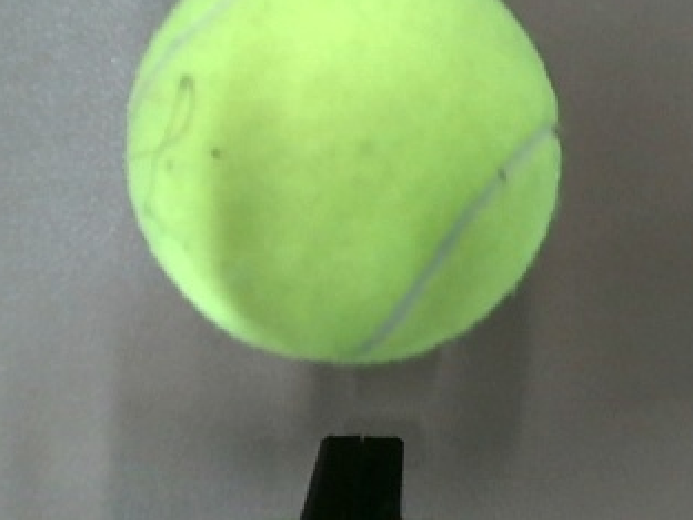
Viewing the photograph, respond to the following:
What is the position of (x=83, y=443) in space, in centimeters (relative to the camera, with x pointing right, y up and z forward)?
(-4.9, -3.4, 17.0)

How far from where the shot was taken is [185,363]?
0.167 m

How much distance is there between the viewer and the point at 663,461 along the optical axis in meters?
0.173

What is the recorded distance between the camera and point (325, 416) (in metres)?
0.170

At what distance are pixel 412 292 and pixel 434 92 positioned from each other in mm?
27

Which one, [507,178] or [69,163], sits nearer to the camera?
[507,178]

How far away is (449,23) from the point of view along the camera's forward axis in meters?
0.109

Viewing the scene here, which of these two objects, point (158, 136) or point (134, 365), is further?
point (134, 365)

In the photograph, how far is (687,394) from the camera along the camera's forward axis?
0.560 ft

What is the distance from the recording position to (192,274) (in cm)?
11.9

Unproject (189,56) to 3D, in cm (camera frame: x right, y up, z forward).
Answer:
(-2.0, 2.6, 11.1)

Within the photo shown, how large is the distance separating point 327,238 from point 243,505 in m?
0.082

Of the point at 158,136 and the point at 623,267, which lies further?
the point at 623,267

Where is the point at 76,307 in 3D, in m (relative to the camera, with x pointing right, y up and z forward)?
(-0.049, -0.008, 0.165)

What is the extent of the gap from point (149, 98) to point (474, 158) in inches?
1.72

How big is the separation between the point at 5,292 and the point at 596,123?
0.114 metres

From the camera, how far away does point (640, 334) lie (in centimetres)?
16.8

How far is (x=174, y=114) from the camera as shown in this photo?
0.363 feet

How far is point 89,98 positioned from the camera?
157 mm

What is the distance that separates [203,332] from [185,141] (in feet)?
0.207

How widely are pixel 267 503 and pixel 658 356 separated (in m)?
0.081
